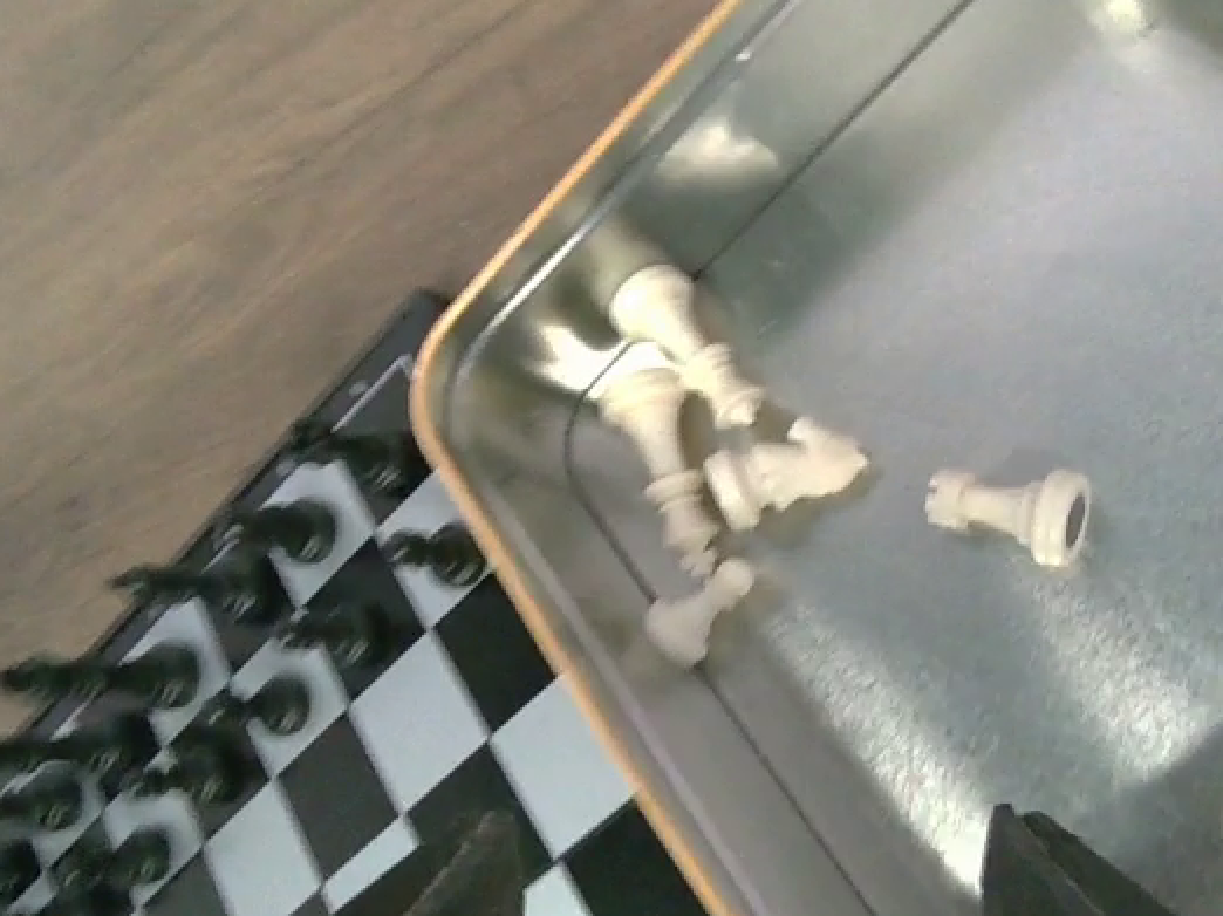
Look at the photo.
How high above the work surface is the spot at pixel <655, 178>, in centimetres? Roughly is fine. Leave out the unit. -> 4
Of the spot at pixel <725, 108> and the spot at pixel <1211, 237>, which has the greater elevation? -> spot at pixel <725, 108>
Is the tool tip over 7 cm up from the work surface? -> Yes.
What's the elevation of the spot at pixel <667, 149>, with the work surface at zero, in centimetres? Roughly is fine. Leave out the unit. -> 4
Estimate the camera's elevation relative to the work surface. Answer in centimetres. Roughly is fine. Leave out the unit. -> 19
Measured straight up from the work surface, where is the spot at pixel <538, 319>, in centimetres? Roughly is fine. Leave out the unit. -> 4
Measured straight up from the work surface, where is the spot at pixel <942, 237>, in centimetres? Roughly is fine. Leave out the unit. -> 0
